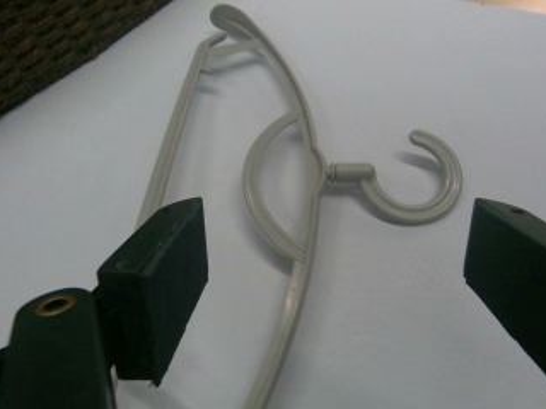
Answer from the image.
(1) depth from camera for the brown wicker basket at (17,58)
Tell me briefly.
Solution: 0.322 metres, roughly.
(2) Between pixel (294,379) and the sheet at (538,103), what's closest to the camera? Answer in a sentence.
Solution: Pixel (294,379) is nearer.
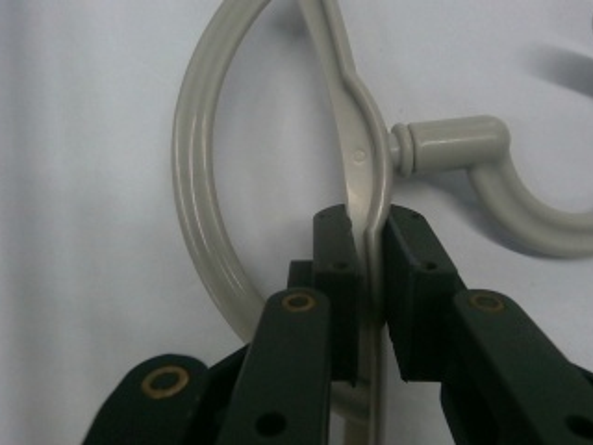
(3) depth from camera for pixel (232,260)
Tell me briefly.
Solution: 0.094 metres, roughly.
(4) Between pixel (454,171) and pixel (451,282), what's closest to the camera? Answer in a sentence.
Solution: Pixel (451,282) is nearer.
